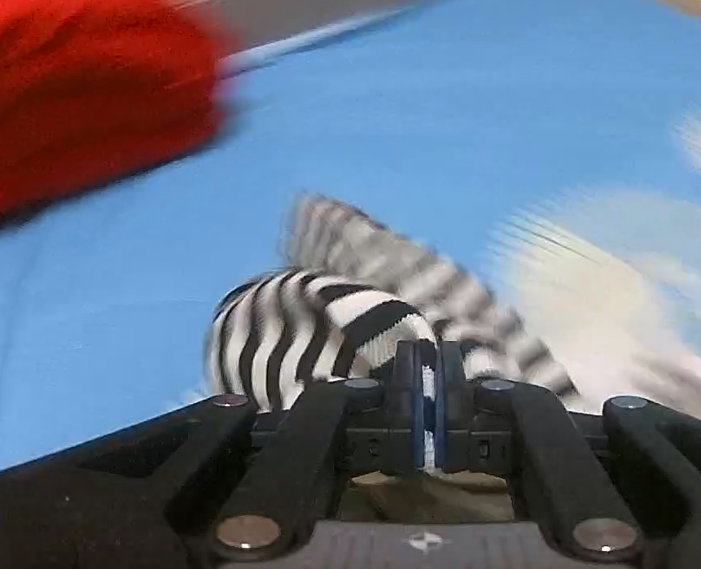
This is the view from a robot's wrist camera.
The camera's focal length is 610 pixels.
1. Checking: how far is the spot at column 53, row 216 from my camera right now?
53.7 cm
2. Distance from the spot at column 216, row 225 to the spot at column 566, row 52?
53.2 cm
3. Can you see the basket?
nope
4. Could you estimate how far the blue patterned mat at column 447, row 89 is from the camera? If something is missing from the image, reply "none".
66.8 cm
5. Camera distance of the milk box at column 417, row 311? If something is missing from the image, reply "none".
none
